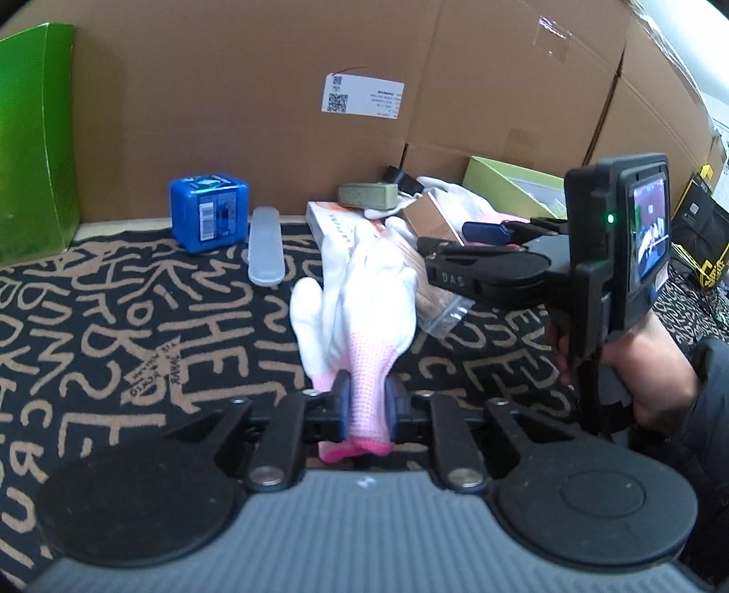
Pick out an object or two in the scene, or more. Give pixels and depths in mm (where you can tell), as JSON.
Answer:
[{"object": "olive box", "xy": [365, 194], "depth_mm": 326}, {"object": "patterned rug", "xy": [114, 319], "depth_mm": 185}, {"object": "translucent case", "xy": [265, 251], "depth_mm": 264}, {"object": "blue cube", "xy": [210, 212], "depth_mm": 247}, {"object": "flat white-orange box", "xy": [333, 224], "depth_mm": 306}, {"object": "green carton", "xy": [32, 137]}]

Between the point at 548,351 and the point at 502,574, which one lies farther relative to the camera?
the point at 548,351

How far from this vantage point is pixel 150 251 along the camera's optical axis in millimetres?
247

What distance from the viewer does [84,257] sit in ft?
0.722

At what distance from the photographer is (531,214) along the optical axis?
29.1cm

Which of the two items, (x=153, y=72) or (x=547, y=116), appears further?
(x=547, y=116)

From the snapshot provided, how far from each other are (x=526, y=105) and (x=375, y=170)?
0.222m

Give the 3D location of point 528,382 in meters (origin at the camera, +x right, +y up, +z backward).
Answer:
(0.119, -0.063, -0.223)

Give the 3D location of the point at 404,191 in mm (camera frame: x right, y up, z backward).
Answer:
(41, 113, -348)

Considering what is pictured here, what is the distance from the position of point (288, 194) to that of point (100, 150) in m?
0.210

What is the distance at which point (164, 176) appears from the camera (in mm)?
277

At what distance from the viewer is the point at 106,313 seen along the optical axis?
0.186 metres

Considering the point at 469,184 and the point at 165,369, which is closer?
the point at 165,369

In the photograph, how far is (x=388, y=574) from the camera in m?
0.036

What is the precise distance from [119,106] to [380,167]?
0.927ft

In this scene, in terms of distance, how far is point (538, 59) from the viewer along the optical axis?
0.998 ft

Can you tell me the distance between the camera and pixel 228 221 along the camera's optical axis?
263 millimetres

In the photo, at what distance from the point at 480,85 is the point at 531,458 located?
386 millimetres
